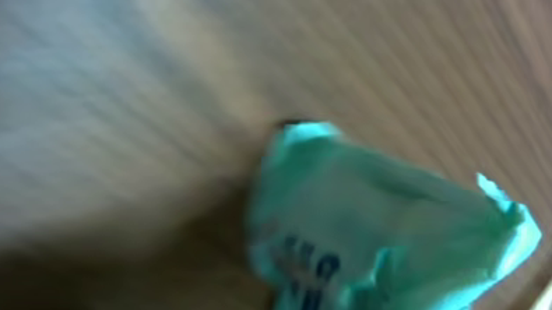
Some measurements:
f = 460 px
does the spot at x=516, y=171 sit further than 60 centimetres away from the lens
no
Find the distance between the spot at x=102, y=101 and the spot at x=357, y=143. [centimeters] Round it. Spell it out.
eight centimetres
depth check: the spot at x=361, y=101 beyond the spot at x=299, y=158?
yes
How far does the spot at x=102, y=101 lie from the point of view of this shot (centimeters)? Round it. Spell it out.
nine centimetres
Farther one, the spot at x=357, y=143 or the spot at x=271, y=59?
the spot at x=357, y=143
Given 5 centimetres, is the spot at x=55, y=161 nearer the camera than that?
no
